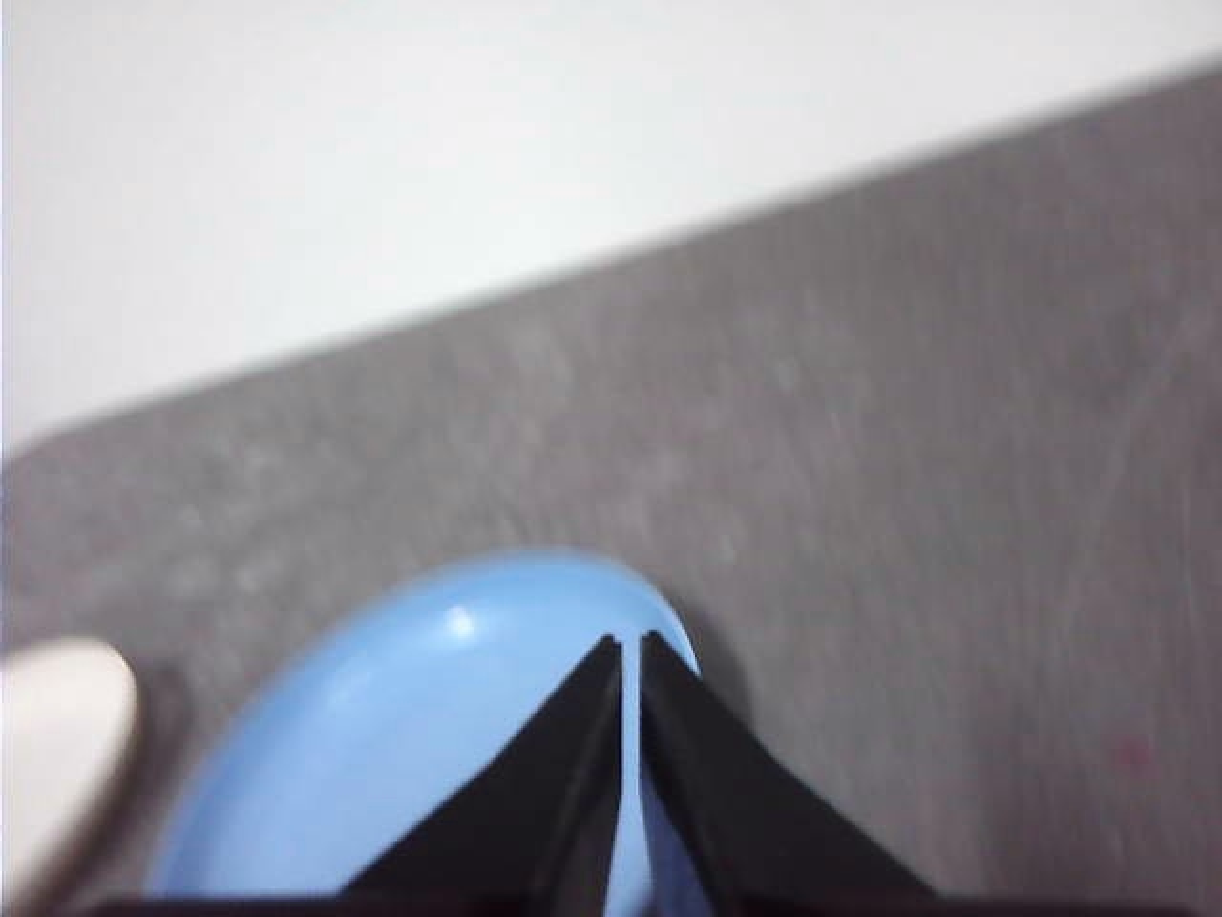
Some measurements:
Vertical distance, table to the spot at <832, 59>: 7.6 cm.
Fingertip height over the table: 13.3 cm.
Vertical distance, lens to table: 22.0 cm.
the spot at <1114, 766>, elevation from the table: 0.0 cm.
